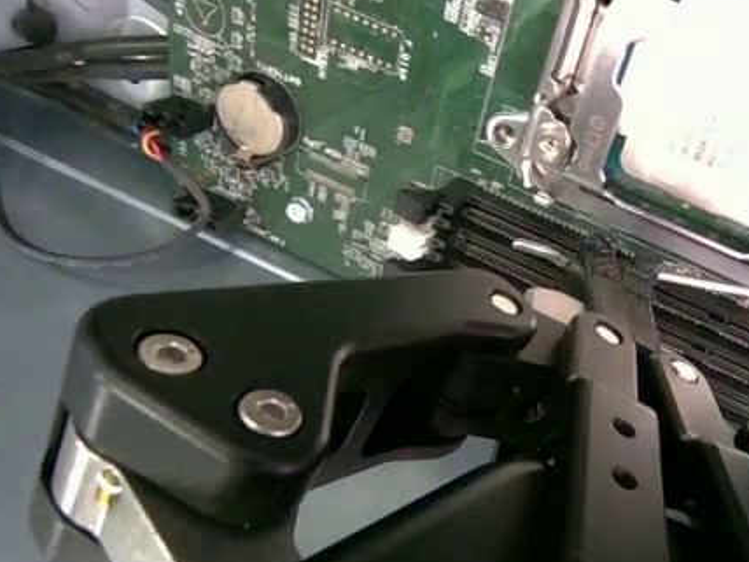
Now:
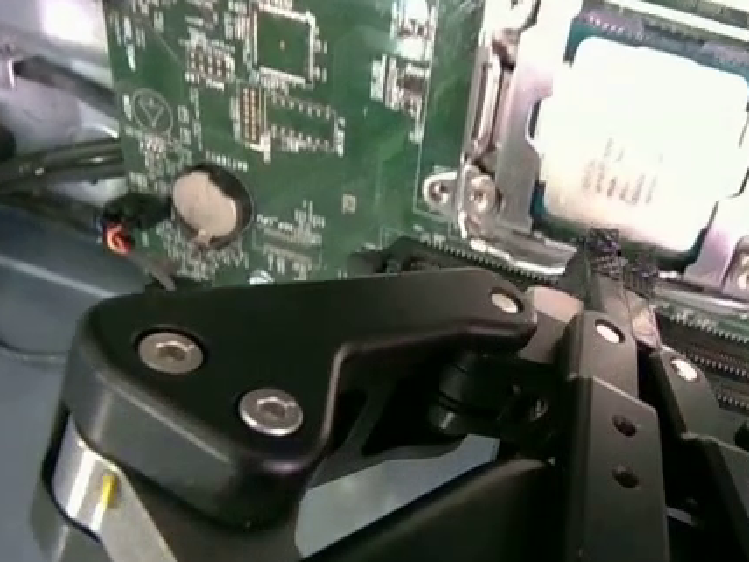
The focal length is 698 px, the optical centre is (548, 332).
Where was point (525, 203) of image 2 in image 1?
[600, 158]
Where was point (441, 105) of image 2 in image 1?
[522, 36]
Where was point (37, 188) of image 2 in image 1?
[75, 80]
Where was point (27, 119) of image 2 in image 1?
[71, 5]
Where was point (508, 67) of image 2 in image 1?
[604, 0]
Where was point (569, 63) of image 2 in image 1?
[675, 3]
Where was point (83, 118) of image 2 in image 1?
[130, 10]
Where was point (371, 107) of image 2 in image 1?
[443, 30]
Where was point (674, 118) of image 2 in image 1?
out of view
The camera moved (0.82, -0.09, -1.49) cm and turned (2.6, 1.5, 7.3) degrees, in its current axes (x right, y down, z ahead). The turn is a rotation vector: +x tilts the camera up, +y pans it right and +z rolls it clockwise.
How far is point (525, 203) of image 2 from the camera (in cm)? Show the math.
In image 1: (600, 158)
Lens distortion: small
Corrected for the turn = (600, 158) rotated by (-2.6, -1.5, -7.3) degrees = (561, 187)
Shift in x = 561 - 525 = 36 px
Pixels from centre = 561 - 548 = 13 px
Depth = (focal length * move right - pixels from centre * move ahead) / shift = (698 * 0.82 - 13 * (-1.49)) / 36 = (572.36 - (-19.37)) / 36 = 591.73 / 36 = 16.4 cm
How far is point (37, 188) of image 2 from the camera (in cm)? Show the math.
In image 1: (75, 80)
Lens distortion: too large to triangulate
Estimated depth ≈ 23.2 cm
